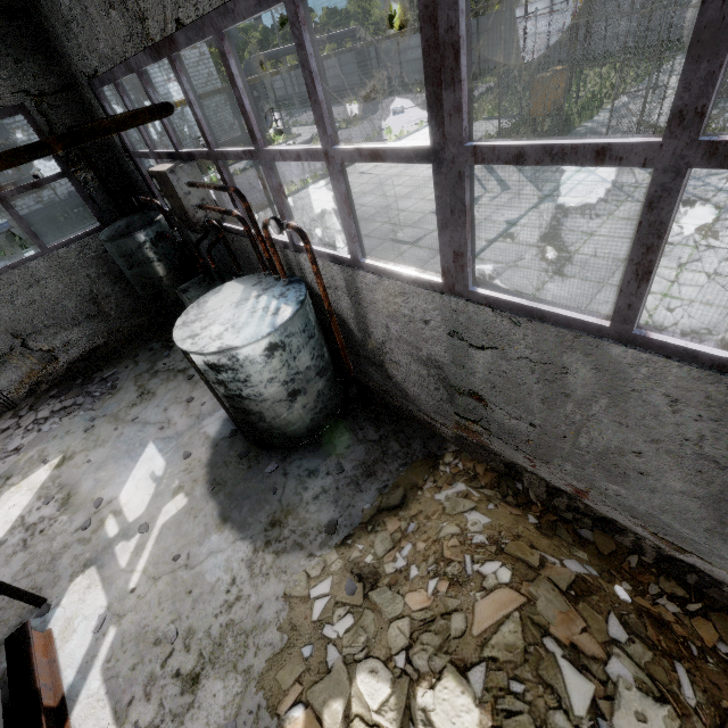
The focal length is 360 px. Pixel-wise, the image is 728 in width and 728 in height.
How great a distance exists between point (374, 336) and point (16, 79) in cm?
863

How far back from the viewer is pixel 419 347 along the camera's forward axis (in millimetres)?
4418

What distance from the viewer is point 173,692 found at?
3.87m

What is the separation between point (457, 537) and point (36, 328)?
1009 cm

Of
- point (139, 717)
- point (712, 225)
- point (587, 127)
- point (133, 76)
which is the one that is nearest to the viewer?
point (139, 717)

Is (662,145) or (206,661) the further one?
(206,661)

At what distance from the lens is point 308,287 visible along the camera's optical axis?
552 centimetres

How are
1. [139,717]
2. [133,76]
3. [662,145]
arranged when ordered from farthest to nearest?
[133,76]
[139,717]
[662,145]

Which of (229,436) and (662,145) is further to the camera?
(229,436)

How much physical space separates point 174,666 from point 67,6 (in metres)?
9.22

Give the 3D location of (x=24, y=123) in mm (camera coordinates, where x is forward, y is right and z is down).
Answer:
(22828, -21294, -15088)

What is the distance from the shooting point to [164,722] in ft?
12.1

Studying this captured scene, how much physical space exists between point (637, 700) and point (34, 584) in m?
7.16

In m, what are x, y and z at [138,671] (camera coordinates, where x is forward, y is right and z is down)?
(4.08, -2.53, 3.45)

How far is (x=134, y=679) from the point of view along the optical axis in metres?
4.03

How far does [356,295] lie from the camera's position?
470 centimetres

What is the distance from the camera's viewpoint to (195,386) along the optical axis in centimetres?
772

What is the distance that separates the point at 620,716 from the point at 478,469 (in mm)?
2569

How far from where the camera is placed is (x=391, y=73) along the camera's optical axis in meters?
37.2

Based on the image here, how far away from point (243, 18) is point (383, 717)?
627 cm

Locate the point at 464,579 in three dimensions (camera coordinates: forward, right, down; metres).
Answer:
(3.44, 0.95, 2.04)

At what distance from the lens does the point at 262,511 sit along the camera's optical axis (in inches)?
205
